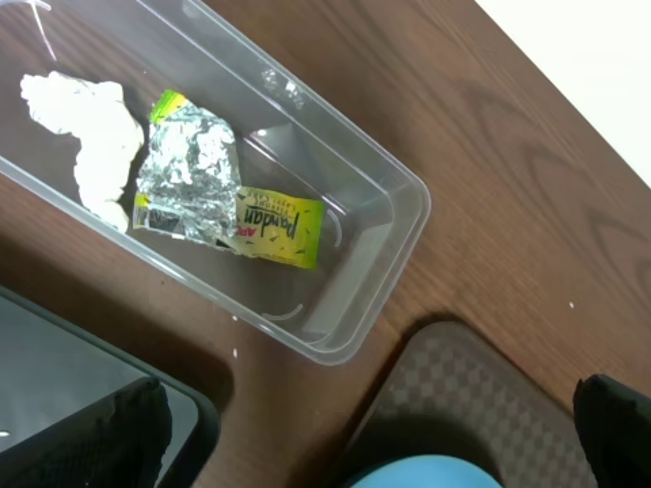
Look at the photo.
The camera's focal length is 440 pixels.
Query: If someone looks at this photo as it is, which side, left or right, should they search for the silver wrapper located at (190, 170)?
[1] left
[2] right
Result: 1
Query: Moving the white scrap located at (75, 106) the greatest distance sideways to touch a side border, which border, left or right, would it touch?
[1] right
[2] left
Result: 1
